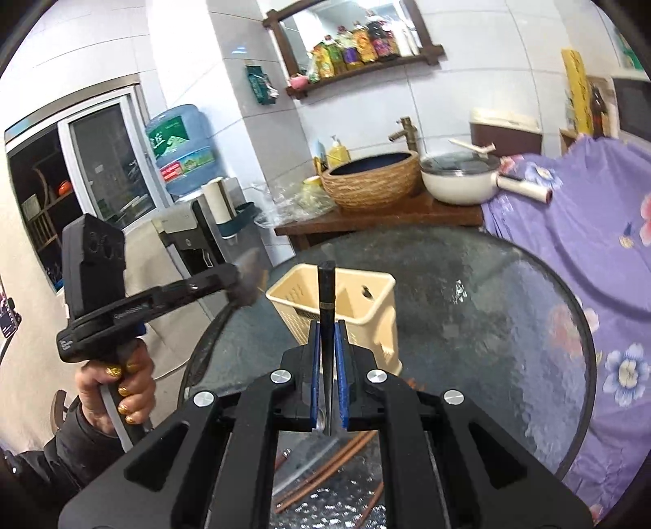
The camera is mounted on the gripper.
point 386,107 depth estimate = 95.9cm.
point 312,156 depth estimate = 126.3cm.
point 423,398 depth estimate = 6.9cm.
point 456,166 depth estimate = 64.8cm.
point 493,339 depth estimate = 30.2cm.
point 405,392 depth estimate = 6.9cm.
